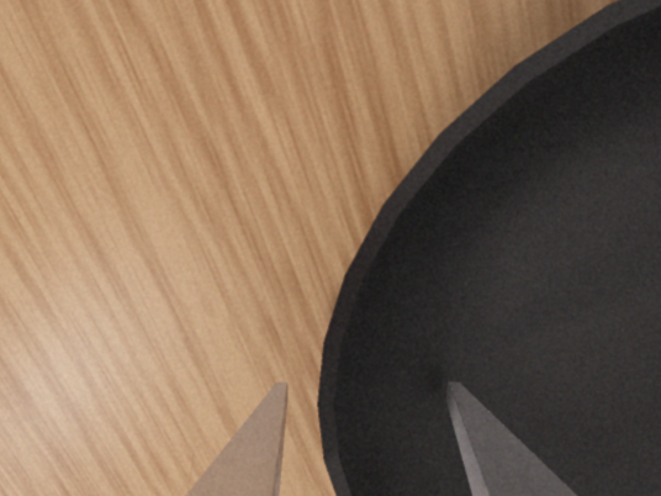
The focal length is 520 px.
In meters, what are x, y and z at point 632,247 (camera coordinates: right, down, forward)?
(0.067, 0.000, 0.117)

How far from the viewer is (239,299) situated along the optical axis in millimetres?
131

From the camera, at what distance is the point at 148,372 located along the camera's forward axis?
0.14 meters

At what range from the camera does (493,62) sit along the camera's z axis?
0.10 metres

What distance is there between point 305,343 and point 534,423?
0.06m

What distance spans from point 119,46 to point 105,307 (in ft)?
0.21

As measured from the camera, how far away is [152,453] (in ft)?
0.50

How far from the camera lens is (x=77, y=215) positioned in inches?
4.82

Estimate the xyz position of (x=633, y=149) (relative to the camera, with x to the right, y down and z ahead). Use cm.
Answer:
(6.3, -2.0, 10.8)

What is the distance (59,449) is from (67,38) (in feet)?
0.37

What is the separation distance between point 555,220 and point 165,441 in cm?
11.9

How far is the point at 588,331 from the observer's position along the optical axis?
0.13 metres

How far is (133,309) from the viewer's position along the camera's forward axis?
5.24 inches

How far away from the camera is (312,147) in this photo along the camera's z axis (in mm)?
114
